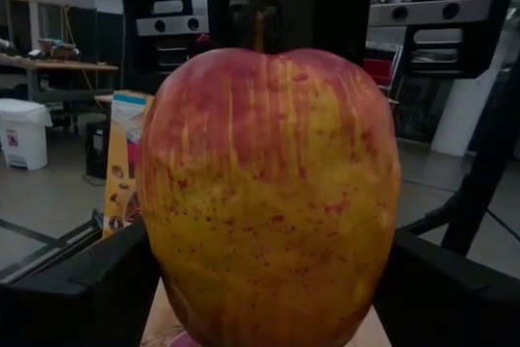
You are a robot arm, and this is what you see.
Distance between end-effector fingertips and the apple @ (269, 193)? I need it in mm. 46 millimeters
